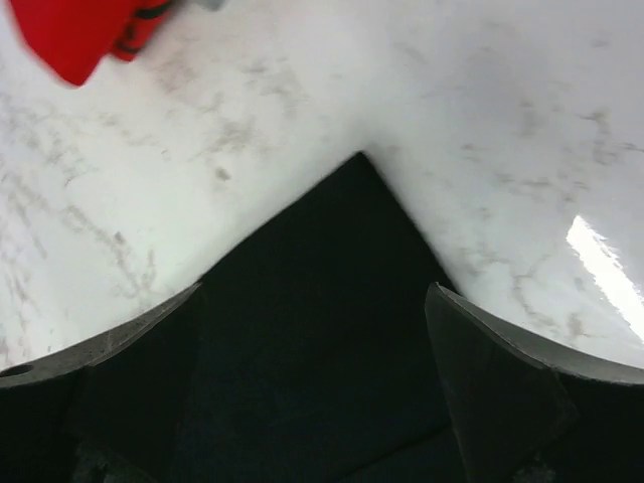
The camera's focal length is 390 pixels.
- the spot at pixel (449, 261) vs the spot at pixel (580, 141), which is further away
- The spot at pixel (449, 261).
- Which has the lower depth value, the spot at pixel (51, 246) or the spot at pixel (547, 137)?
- The spot at pixel (547, 137).
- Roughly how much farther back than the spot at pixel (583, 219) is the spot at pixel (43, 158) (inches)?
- ~7.3 inches.
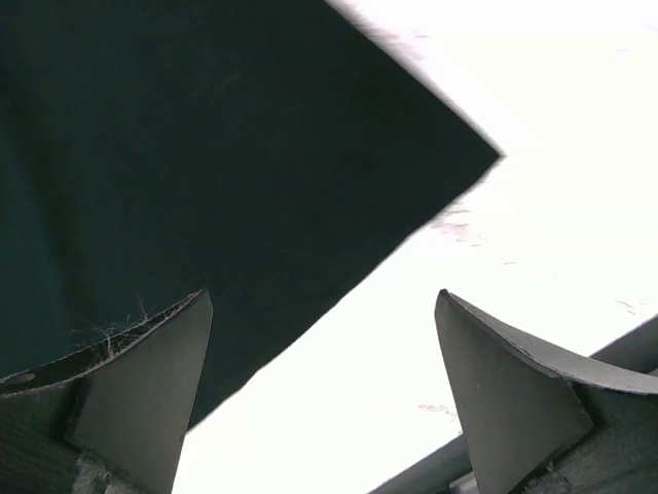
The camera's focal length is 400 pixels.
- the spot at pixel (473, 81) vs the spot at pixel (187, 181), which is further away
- The spot at pixel (187, 181).
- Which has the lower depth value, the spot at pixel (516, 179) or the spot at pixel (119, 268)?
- The spot at pixel (516, 179).
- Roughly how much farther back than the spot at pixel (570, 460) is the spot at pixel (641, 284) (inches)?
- ~4.5 inches.
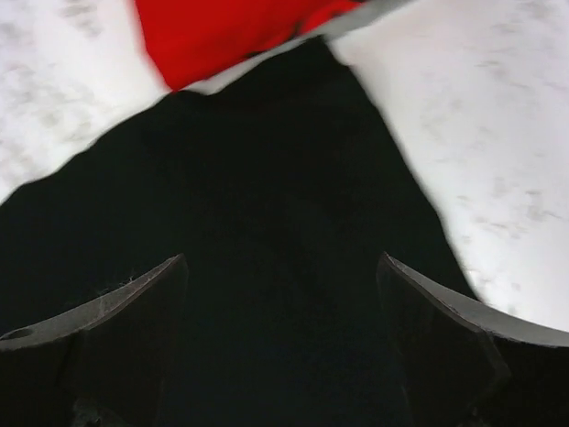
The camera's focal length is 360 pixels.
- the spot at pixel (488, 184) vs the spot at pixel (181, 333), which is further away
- The spot at pixel (181, 333).
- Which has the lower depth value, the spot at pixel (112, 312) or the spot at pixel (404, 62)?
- The spot at pixel (112, 312).
